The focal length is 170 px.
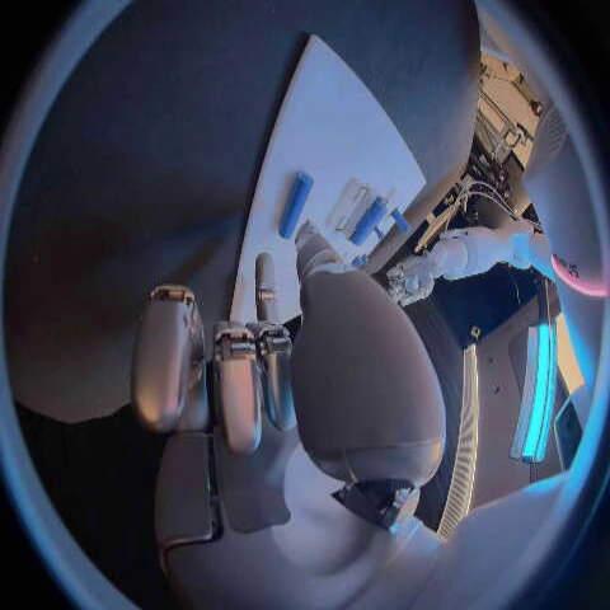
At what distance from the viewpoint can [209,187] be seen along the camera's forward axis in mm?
92

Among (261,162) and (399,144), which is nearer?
(261,162)

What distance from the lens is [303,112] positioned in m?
0.085

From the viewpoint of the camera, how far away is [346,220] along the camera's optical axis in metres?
0.201

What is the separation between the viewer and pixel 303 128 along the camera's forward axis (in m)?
0.095

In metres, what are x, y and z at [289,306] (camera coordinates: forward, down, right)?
(0.348, 0.004, -0.024)

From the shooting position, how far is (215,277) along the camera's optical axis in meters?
0.157

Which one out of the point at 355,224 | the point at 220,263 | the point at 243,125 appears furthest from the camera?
the point at 355,224

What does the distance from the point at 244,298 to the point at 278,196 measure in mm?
121

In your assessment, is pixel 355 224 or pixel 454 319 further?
pixel 454 319

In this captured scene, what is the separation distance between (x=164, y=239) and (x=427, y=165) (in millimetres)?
420

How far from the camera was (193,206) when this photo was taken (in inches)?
3.70

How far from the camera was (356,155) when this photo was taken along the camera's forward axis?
14.0cm

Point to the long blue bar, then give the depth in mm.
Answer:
(295, 205), 130 mm

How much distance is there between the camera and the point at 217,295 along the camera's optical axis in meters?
0.180

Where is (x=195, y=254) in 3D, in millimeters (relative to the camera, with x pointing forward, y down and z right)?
(123, -33, -87)

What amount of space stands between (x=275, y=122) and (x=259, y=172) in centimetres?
3.1

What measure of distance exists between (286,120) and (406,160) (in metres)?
0.208
